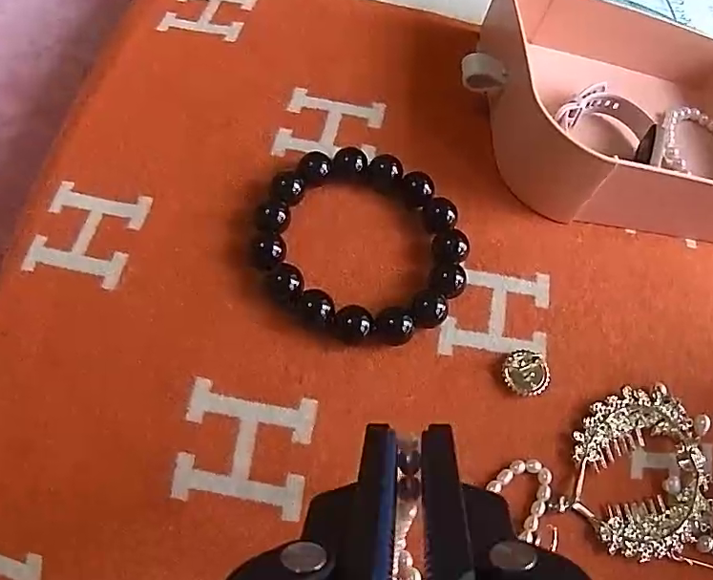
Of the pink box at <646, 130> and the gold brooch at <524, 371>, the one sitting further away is the pink box.
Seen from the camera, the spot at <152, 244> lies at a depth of 23.0 centimeters.
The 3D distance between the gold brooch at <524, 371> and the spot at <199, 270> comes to 13.5 centimeters.
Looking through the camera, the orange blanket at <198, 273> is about 22.8 centimeters away.
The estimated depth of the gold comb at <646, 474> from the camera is 21.5 centimeters.
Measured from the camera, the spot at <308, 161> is 24.4 centimeters away.
